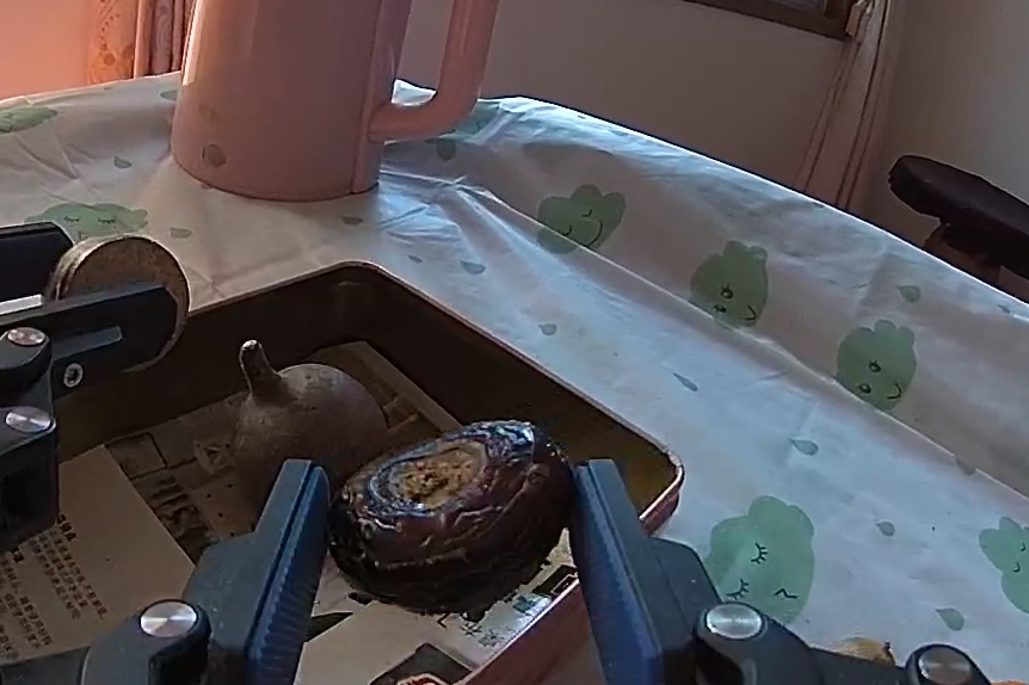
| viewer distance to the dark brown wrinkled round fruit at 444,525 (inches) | 4.1 |
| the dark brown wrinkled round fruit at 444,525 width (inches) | 1.5 |
